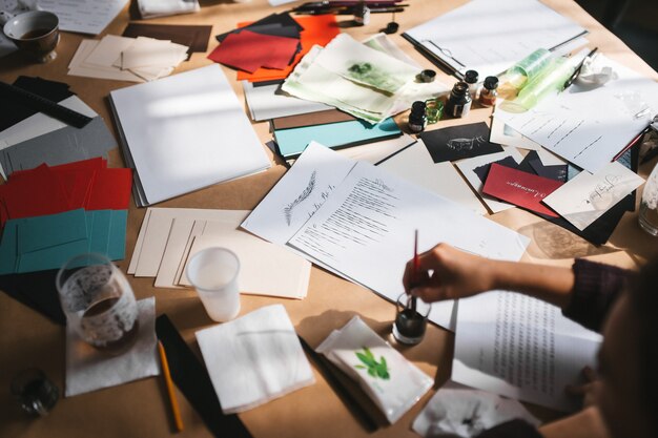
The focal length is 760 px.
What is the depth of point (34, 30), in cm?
135.0
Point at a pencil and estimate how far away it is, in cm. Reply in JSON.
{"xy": [170, 388], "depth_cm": 90.2}
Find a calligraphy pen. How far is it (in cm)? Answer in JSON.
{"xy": [414, 271], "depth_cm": 92.6}
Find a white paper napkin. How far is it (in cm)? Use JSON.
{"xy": [254, 358], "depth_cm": 92.0}
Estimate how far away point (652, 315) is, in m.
0.732
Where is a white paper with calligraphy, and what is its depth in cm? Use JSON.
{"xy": [593, 193], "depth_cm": 112.9}
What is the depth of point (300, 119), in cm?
123.6
